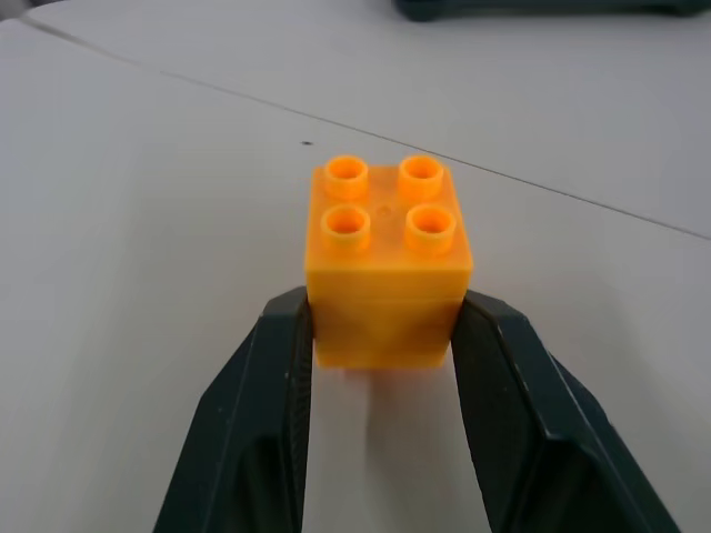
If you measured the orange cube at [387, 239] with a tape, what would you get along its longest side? Along its longest axis, the orange cube at [387, 239] measures 4.5 centimetres.
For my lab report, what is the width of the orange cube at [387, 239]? The width across the orange cube at [387, 239] works out to 3.0 centimetres.
